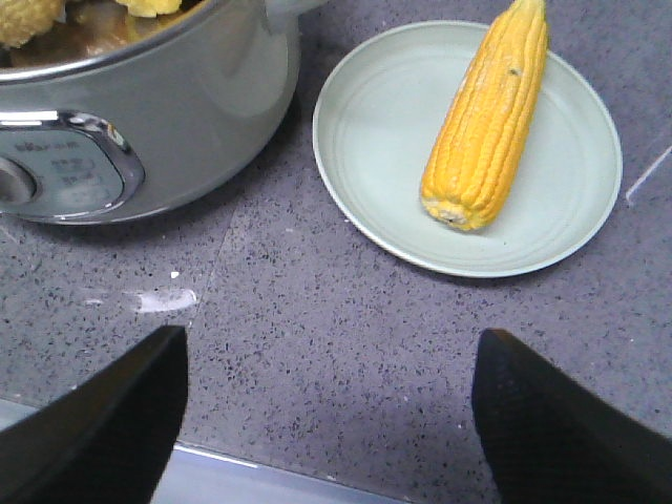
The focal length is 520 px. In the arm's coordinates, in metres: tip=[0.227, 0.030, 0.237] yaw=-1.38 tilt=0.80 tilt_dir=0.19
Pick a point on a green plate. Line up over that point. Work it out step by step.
Green plate: at (368, 117)
Spot straight below the gripper: (327, 429)
Offset right in the image ≈ 0.025 m
Offset up in the image ≈ 0.203 m
Image right, in the arm's axes = (cos(yaw), sin(yaw)) = (cos(-1.38), sin(-1.38)) = (0.190, -0.982)
Image up, in the arm's axes = (-sin(yaw), cos(yaw)) = (0.982, 0.190)
Move = offset right · image right + offset up · image up = 0.025 · (0.190, -0.982) + 0.203 · (0.982, 0.190) = (0.204, 0.014) m
New position = tip + move = (0.227, 0.030) + (0.204, 0.014) = (0.431, 0.044) m
Distance to move = √(0.204² + 0.014²) = 0.204 m
Lined up before moving (within 0.02 m)? 0.204 ≥ 0.02, so no
